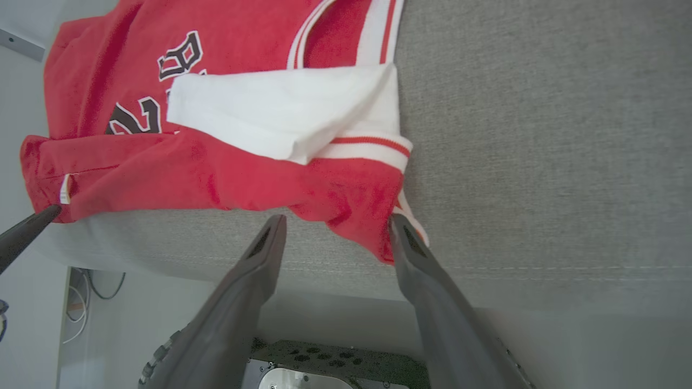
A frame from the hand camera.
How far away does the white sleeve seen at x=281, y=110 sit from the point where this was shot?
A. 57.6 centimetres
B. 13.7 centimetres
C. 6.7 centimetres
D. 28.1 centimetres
B.
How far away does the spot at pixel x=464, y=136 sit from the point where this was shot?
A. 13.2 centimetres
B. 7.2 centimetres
A.
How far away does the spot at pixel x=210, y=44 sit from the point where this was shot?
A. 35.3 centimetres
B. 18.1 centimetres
B.
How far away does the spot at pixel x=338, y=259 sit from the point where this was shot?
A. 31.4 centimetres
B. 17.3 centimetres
B.
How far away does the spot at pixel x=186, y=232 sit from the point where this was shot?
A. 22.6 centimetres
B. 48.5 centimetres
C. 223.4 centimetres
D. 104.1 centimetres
A.
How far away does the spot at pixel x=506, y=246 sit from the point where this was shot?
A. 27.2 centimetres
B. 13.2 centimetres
B.
